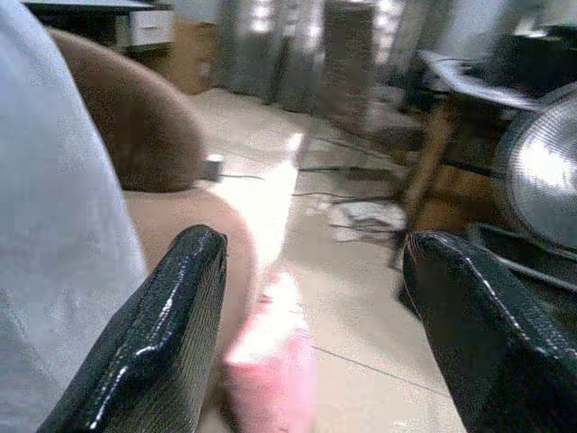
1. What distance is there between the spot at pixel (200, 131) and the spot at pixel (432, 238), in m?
0.890 m
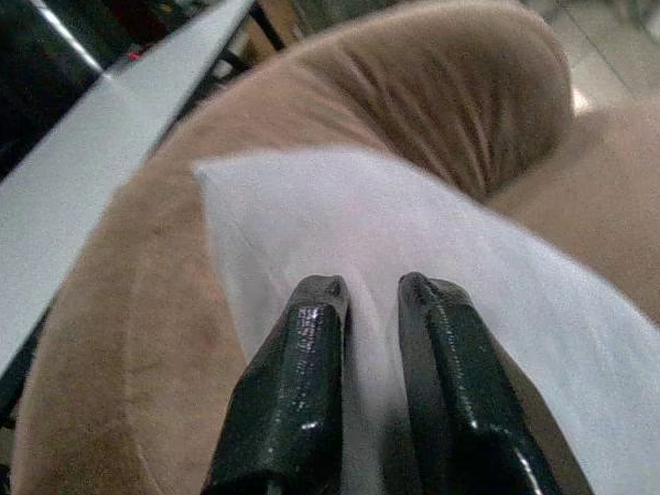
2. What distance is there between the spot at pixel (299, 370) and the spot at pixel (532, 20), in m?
0.642 m
